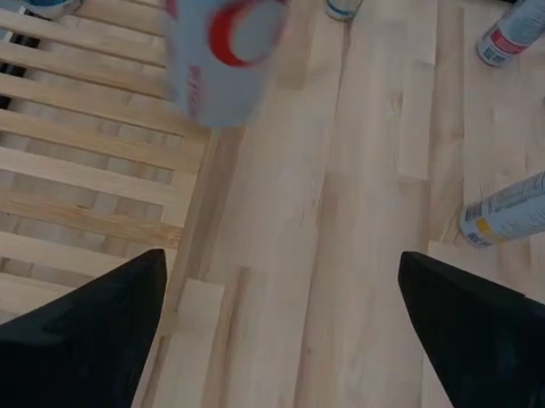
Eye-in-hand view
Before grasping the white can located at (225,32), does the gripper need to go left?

yes

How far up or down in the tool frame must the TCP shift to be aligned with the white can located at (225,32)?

up: 0.073 m

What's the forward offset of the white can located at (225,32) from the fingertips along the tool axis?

0.086 m

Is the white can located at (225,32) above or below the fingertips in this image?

above

